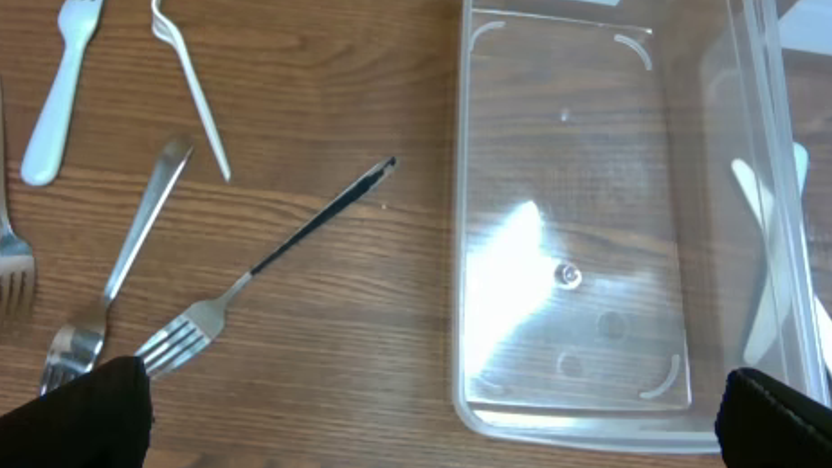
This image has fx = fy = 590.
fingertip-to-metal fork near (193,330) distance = 29.9 cm
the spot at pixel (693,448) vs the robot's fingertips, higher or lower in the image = Lower
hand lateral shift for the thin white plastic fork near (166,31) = Left: 19.4 cm
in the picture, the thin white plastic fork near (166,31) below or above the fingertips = Above
